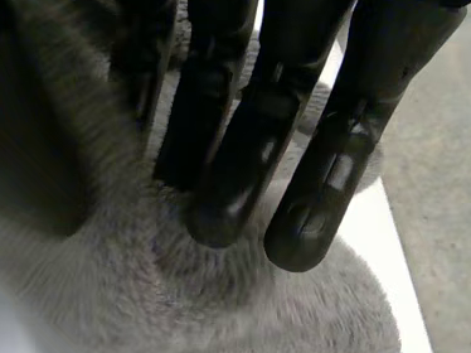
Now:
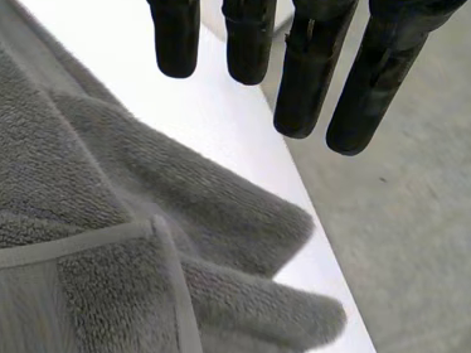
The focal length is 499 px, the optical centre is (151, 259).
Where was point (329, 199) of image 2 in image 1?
[411, 202]
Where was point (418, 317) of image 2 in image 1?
out of view
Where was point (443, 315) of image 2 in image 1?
out of view
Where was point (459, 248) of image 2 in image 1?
out of view
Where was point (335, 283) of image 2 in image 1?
[407, 303]
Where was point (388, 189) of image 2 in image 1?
out of view
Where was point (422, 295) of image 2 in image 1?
out of view
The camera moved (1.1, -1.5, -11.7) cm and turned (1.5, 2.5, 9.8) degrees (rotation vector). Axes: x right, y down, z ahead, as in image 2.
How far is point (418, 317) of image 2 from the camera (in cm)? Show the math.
Match in image 1: out of view, so can't triangulate
Estimated depth ≈ 59.3 cm
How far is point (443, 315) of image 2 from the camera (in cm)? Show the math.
Match in image 1: out of view, so can't triangulate
Estimated depth ≈ 57.3 cm
